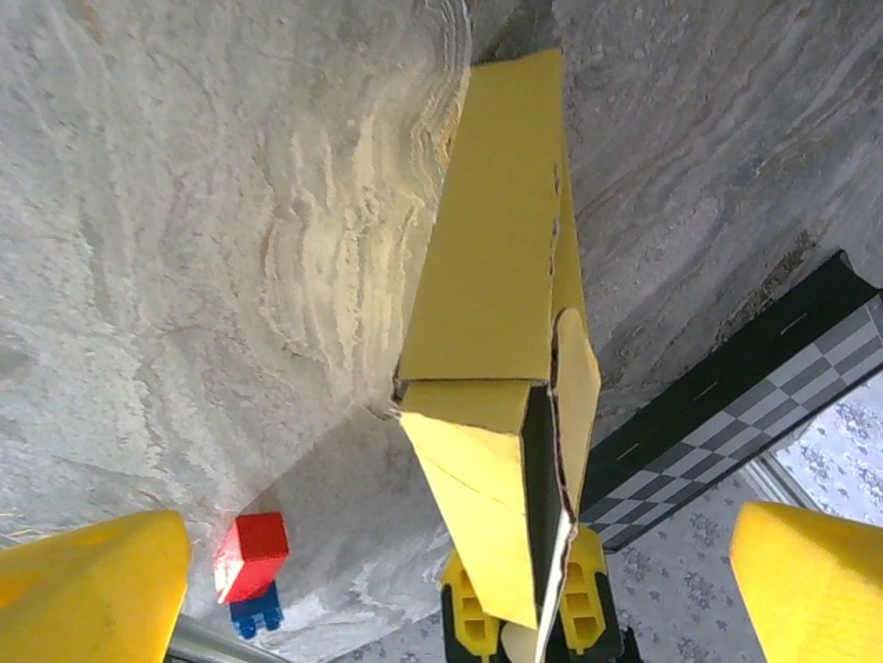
In gripper terms, how much left/right and up/down until the tool tip points at the paper box seen at 498,380? Tell me briefly.
It needs 0.8 centimetres right and 1.8 centimetres up.
What is the distance between the camera and the paper box seen at 498,380? Tell me briefly.
The paper box seen at 498,380 sits about 10.5 centimetres away.
